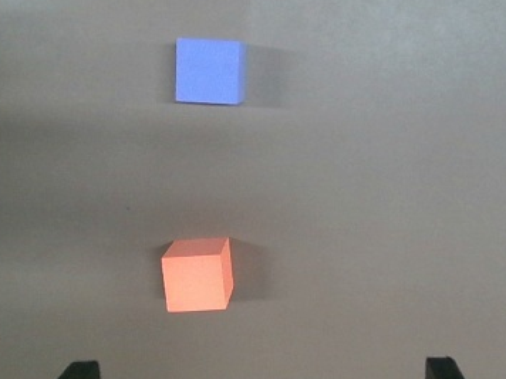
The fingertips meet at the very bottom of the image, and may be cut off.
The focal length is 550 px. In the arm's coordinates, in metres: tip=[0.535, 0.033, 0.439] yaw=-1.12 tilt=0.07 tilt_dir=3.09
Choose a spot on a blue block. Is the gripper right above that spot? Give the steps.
Blue block: pixel (209, 66)
Where the gripper would land: (300, 150)
Gap right in the image ≈ -0.084 m
Gap up in the image ≈ 0.091 m
Image right, in the arm's axes = (cos(yaw), sin(yaw)) = (cos(-1.12), sin(-1.12)) = (0.436, -0.900)
Image up, in the arm's axes = (-sin(yaw), cos(yaw)) = (0.900, 0.436)
Move = gap right × image right + gap up × image up = -0.084 × (0.436, -0.900) + 0.091 × (0.900, 0.436) = (0.045, 0.115) m
Goal = tip + move = (0.535, 0.033) + (0.045, 0.115) = (0.580, 0.148) m
Length of the move = √(0.045² + 0.115²) = 0.123 m
Lined up (within 0.02 m)? 0.123 ≥ 0.02, so no
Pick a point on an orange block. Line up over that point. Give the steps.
Orange block: pixel (198, 271)
Where the gripper would land: (300, 150)
Gap right in the image ≈ -0.105 m
Gap up in the image ≈ -0.118 m
Image right, in the arm's axes = (cos(yaw), sin(yaw)) = (cos(-1.12), sin(-1.12)) = (0.436, -0.900)
Image up, in the arm's axes = (-sin(yaw), cos(yaw)) = (0.900, 0.436)
Move = gap right × image right + gap up × image up = -0.105 × (0.436, -0.900) + (-0.118) × (0.900, 0.436) = (-0.152, 0.043) m
Goal = tip + move = (0.535, 0.033) + (-0.152, 0.043) = (0.383, 0.076) m
Length of the move = √((-0.152)² + 0.043²) = 0.158 m
Lined up to begin with (within 0.02 m)? 0.158 ≥ 0.02, so no
